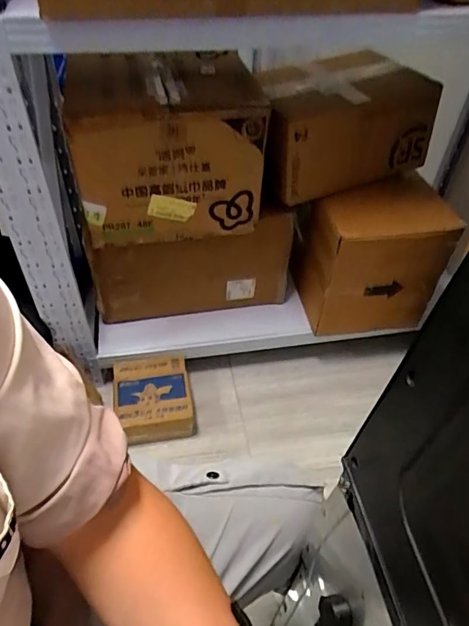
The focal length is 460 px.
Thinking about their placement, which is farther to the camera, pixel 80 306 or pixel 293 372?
pixel 293 372

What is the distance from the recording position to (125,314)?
1.34 m

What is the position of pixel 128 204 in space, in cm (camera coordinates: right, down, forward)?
(-23.3, -23.8, 101.4)

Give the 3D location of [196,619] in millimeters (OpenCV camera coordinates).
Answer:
(-27, 214, 323)

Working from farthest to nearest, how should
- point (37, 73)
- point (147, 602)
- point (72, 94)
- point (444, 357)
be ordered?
1. point (37, 73)
2. point (72, 94)
3. point (147, 602)
4. point (444, 357)

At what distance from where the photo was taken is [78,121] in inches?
34.02

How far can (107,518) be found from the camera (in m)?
0.34

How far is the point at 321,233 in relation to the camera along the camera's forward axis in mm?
1115

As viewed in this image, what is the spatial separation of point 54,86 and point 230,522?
108.7 cm

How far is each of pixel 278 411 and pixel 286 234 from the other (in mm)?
501

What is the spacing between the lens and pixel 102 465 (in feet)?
1.05

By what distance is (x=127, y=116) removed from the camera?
91.2 cm

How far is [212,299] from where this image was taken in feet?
4.50

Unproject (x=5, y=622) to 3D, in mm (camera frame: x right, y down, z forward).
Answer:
(-149, 202, 301)

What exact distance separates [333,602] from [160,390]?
2.886 ft

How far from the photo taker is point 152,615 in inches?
12.67

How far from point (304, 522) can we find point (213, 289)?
2.808 ft

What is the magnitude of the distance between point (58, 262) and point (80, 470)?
826 millimetres

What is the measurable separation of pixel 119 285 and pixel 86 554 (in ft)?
3.16

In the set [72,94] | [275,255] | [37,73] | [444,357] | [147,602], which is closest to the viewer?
[444,357]

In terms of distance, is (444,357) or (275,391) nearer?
(444,357)

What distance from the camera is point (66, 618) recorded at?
41.4cm
